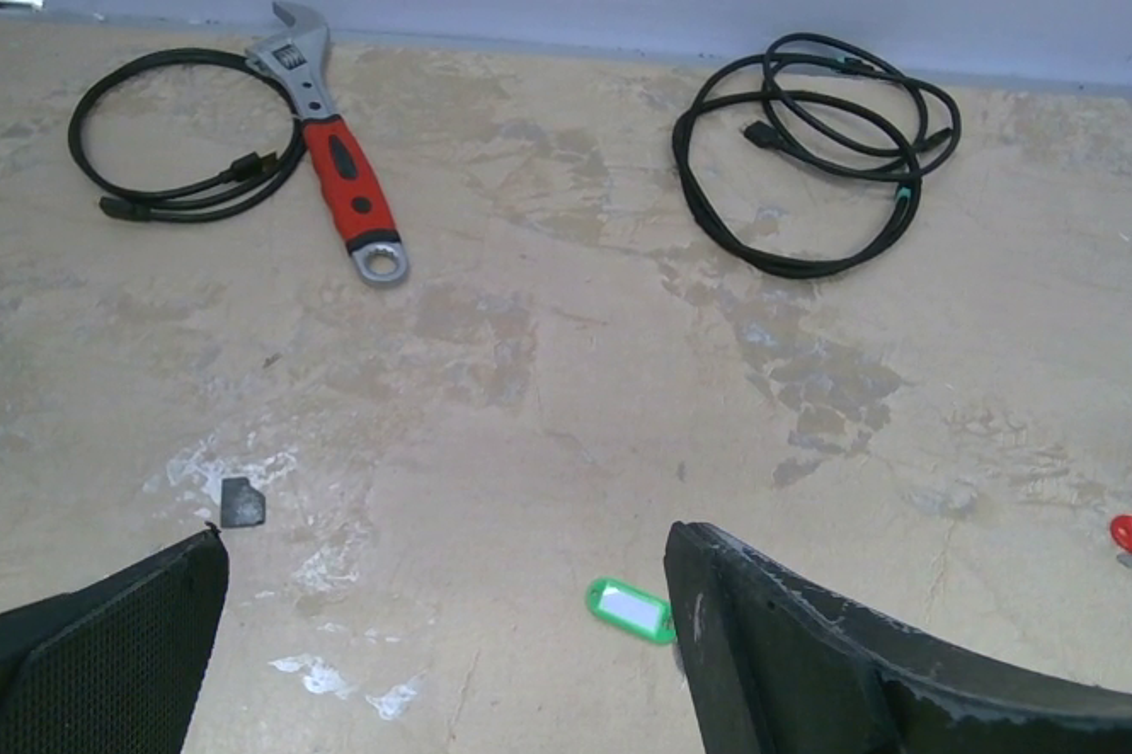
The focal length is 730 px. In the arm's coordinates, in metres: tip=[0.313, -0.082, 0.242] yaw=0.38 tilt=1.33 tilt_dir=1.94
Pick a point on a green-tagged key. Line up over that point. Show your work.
Green-tagged key: pixel (622, 605)
Going straight down, the gripper lands at: (443, 690)
Offset right in the picture ~ 0.088 m
Offset up in the picture ~ 0.042 m
Picture right, in the arm's axes = (cos(yaw), sin(yaw)) = (cos(0.38), sin(0.38)) = (0.929, 0.371)
Picture up, in the arm's axes = (-sin(yaw), cos(yaw)) = (-0.371, 0.929)
Move = offset right * picture right + offset up * picture up = 0.088 * (0.929, 0.371) + 0.042 * (-0.371, 0.929) = (0.066, 0.072) m
Goal = tip + move = (0.313, -0.082) + (0.066, 0.072) = (0.379, -0.010) m
Distance to move = sqrt(0.066**2 + 0.072**2) = 0.098 m
Already lined up (within 0.02 m)? 0.098 >= 0.02, so no
